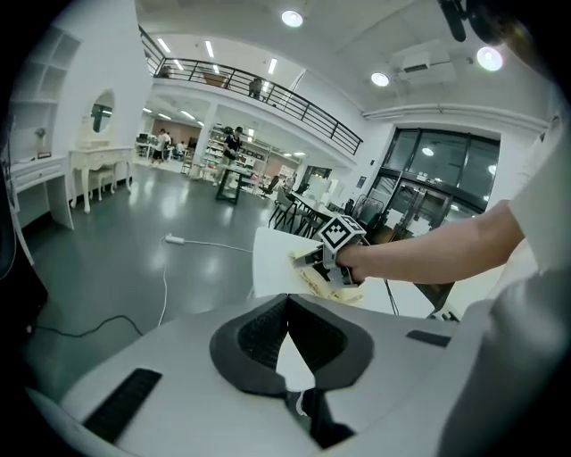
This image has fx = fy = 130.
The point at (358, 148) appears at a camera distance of 4.82 m.
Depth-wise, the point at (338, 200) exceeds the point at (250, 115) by 1.89 m.
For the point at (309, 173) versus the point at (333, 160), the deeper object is the point at (309, 173).
